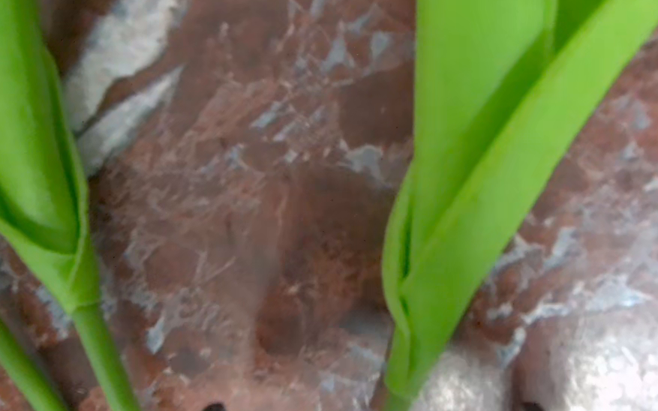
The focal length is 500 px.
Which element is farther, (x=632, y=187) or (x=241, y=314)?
(x=241, y=314)

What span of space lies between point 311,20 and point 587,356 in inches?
2.97

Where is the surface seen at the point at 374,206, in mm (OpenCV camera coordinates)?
(9, 0, 91)

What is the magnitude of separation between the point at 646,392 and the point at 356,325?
0.06m

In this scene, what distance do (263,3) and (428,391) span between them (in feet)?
0.25

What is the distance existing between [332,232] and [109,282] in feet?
0.16

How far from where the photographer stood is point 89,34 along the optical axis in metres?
0.09

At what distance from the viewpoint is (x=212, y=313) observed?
0.11 m

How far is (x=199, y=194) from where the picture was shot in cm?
9.8

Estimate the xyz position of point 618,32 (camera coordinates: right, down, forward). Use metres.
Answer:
(0.040, -0.022, 0.064)

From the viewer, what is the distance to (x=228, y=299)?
10.4 cm

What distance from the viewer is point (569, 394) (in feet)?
0.32

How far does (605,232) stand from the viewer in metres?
0.08

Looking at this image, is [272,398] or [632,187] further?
[272,398]

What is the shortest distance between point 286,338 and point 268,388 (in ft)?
0.04

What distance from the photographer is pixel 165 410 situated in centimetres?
11.7

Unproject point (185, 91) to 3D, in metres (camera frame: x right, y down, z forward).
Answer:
(-0.025, -0.020, 0.091)

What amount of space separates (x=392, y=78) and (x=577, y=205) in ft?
0.12

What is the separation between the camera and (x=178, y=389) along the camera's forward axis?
0.376 feet

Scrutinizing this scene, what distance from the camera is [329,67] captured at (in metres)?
0.09

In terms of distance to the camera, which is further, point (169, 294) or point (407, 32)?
point (169, 294)
